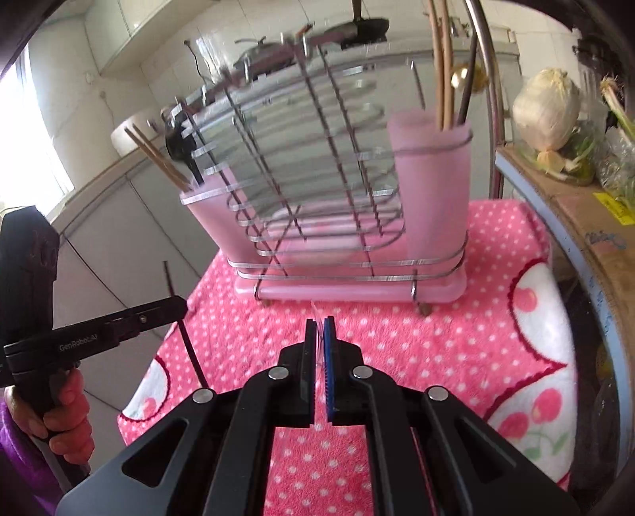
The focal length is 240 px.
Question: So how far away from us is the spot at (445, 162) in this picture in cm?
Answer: 12.2

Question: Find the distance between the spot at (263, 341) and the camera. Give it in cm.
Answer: 26.1

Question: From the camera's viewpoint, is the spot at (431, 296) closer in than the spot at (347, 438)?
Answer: no

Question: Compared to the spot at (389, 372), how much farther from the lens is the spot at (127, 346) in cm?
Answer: 43.8

